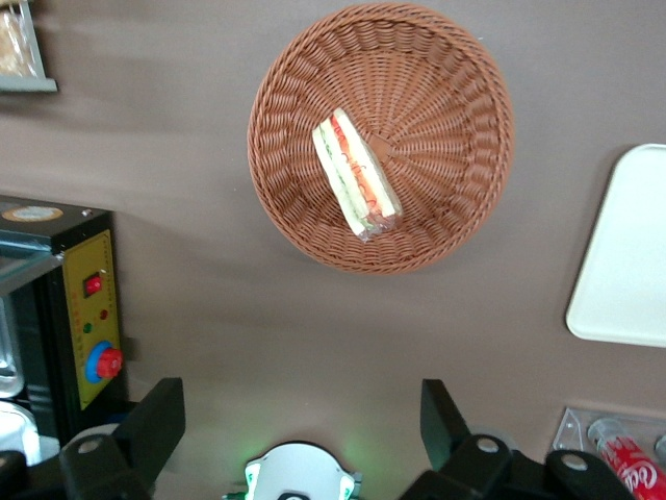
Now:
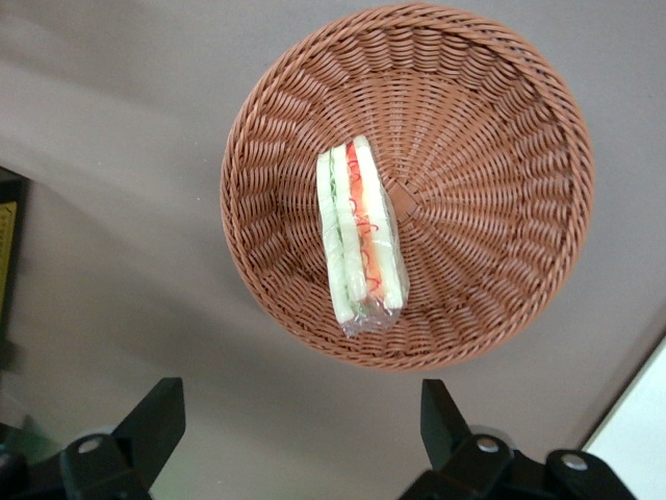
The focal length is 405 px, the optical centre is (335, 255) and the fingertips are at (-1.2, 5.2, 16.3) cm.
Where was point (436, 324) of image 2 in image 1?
[431, 229]
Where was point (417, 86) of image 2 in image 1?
[368, 61]
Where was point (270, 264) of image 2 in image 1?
[299, 219]
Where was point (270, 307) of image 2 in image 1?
[308, 249]
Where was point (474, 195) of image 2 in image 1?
[430, 127]
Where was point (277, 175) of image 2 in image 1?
[287, 154]
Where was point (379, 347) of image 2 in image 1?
[394, 257]
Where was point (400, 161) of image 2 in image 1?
[370, 119]
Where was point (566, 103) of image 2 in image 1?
[471, 43]
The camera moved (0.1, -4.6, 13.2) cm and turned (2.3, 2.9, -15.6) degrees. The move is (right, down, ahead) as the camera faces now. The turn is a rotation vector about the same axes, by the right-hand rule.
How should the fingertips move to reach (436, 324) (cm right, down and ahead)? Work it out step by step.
Same point in image 1: (431, 229)
Lens distortion: small
Corrected for the turn = (431, 229) rotated by (-2.3, -2.9, 15.6) degrees = (411, 269)
Disparity in y = 269 − 324 = -55 px
Pixels from centre = 269 − 255 = 14 px
Depth = (focal length × move down − pixels from centre × move ahead) ÷ disparity = (405 × (-4.6) − 14 × 13.2) ÷ (-55) = (-1863 − 184.8) ÷ (-55) = -2047.8 ÷ (-55) = 37.2 cm
Right of the camera = (x − centre x) × depth ÷ focal length = (436 − 335) × 37.2 ÷ 405 = 9.3 cm
Down from the camera = (y − centre y) × depth ÷ focal length = (324 − 255) × 37.2 ÷ 405 = 6.3 cm
Offset = (right, down, depth) − fingertips = (9.3, 6.3, 37.2) − (-1.2, 5.2, 16.3) = (10.5, 1.1, 20.9) cm
Between the fingers? no
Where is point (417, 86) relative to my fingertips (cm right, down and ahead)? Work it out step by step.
Same point in image 1: (368, 61)
Lens distortion: small
Corrected for the turn = (368, 61) rotated by (-2.3, -2.9, 15.6) degrees = (395, 94)
Disparity in x = 395 − 417 = -22 px
Pixels from centre = 395 − 335 = 60 px
Depth = (focal length × move right − pixels from centre × move ahead) ÷ disparity = (405 × 0.1 − 60 × 13.2) ÷ (-22) = (40.5 − 792) ÷ (-22) = -751.5 ÷ (-22) = 34.2 cm
Right of the camera = (x − centre x) × depth ÷ focal length = (417 − 335) × 34.2 ÷ 405 = 6.9 cm
Down from the camera = (y − centre y) × depth ÷ focal length = (86 − 255) × 34.2 ÷ 405 = -14.3 cm
Offset = (right, down, depth) − fingertips = (6.9, -14.3, 34.2) − (-1.2, 5.2, 16.3) = (8.1, -19.5, 17.9) cm
Between the fingers? no
